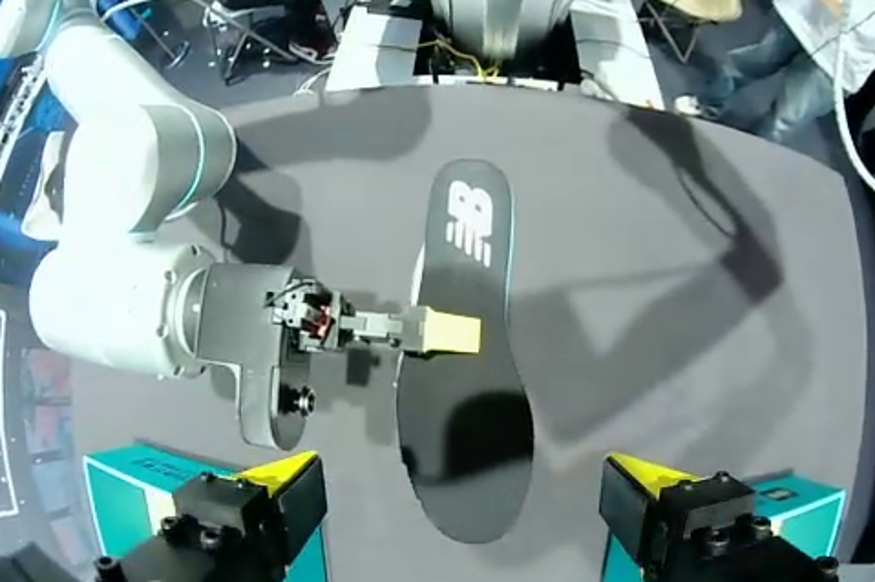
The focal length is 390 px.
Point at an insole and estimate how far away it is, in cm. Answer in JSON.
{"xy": [468, 360], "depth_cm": 24.3}
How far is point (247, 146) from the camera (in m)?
0.51
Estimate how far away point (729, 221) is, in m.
0.52
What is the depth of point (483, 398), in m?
0.24
